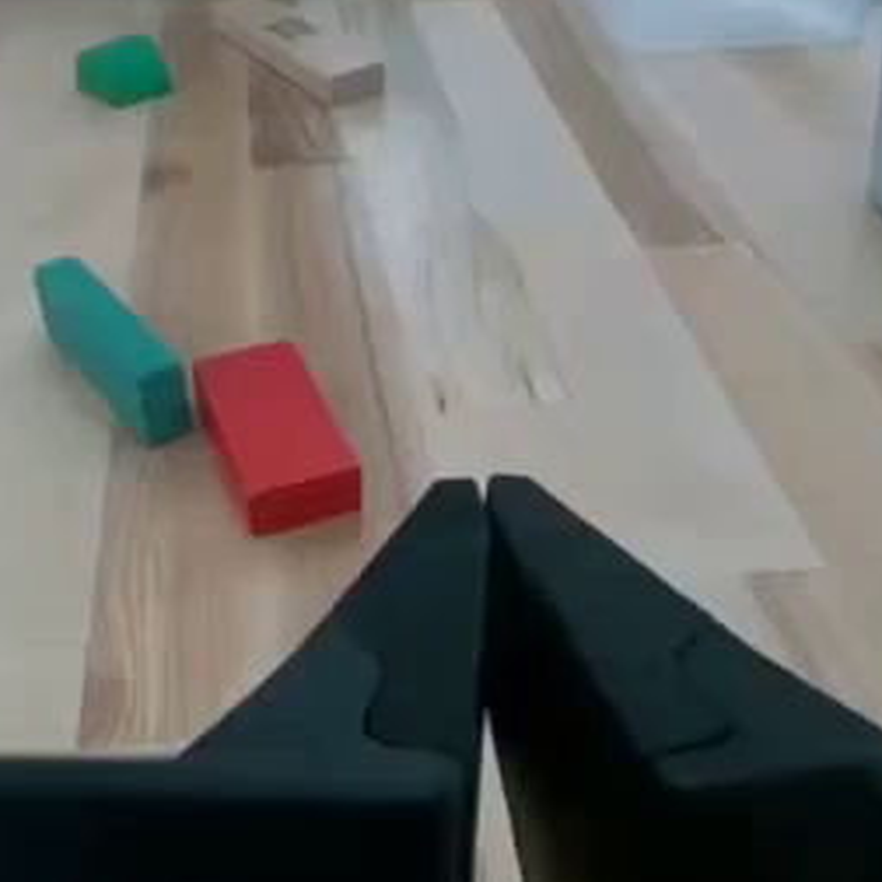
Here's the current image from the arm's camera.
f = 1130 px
Is there more horizontal room between the red block located at x=264, y=411 and the right edge of the photo than between it and the left edge?
(A) no (B) yes
B
If the gripper always grabs whichever remaining object is closest to the camera, would it grab the plain light wood block located at x=327, y=61 later than the red block located at x=264, y=411?
(A) yes (B) no
A
If a fog effect that thickens with distance were added to this image, which of the red block located at x=264, y=411 or the plain light wood block located at x=327, y=61 would stay more clearly visible?
(A) the red block (B) the plain light wood block
A
If the plain light wood block located at x=327, y=61 and the green block located at x=124, y=358 got mixed up and traded places, where would the plain light wood block located at x=327, y=61 sit relative to the green block located at x=124, y=358 afterward, left or right?
(A) right (B) left
B
